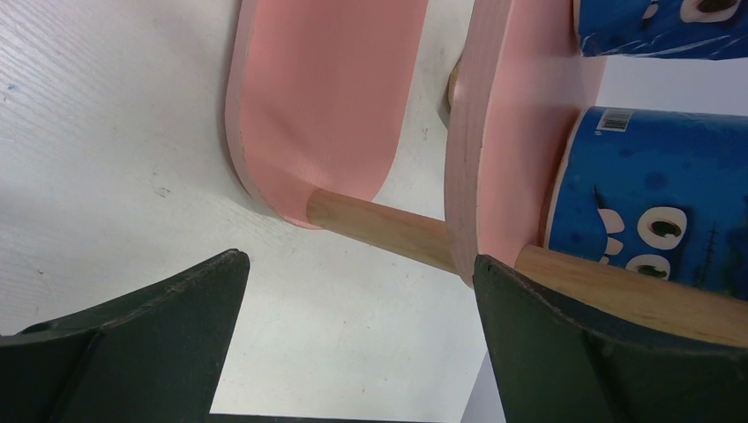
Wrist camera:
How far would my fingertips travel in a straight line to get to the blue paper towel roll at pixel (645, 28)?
Roughly 16.6 centimetres

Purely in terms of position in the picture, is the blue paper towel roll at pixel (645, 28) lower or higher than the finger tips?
Higher

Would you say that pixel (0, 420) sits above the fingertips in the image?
No

